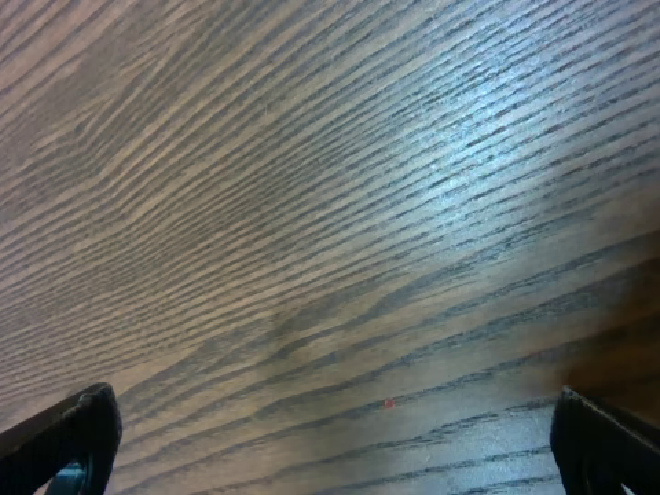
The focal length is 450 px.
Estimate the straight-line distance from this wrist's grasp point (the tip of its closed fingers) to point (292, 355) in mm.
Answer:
44

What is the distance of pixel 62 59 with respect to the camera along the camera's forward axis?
6.36 inches

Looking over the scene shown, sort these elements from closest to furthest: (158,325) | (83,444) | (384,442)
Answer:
(83,444) → (384,442) → (158,325)

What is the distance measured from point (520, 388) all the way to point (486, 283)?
27 mm

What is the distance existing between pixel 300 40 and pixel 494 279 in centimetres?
8.1

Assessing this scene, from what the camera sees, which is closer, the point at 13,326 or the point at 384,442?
the point at 384,442

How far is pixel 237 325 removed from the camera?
0.144 m

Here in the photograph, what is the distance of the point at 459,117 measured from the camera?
0.105 meters

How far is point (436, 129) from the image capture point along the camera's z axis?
0.108 metres

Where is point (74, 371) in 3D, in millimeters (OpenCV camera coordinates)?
(-107, 52, 187)

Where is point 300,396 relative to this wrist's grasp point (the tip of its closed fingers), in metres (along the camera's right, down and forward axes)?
(-0.010, 0.012, 0.043)

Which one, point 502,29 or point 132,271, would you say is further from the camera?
point 132,271

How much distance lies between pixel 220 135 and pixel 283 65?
2.9 cm

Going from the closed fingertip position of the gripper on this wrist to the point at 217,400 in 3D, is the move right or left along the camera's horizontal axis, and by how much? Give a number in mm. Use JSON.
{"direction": "left", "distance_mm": 39}

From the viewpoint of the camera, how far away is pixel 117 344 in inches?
6.77

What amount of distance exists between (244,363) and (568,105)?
0.117 meters

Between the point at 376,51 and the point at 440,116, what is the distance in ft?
0.077

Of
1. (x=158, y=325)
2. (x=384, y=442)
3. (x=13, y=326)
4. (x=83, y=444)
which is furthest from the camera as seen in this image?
(x=13, y=326)

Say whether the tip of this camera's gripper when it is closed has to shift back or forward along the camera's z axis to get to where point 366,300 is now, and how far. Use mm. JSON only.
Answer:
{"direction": "forward", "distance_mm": 28}

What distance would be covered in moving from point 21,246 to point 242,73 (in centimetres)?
13.2

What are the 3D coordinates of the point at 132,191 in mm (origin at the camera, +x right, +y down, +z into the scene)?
(-69, -19, 156)

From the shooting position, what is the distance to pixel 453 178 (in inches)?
4.25

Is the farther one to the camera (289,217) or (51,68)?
(51,68)

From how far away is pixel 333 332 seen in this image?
0.424 feet

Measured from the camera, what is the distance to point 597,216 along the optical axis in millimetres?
96

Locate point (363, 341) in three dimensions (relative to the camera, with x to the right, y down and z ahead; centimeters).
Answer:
(1.0, 2.6, 12.5)

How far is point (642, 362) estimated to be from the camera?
0.316 ft
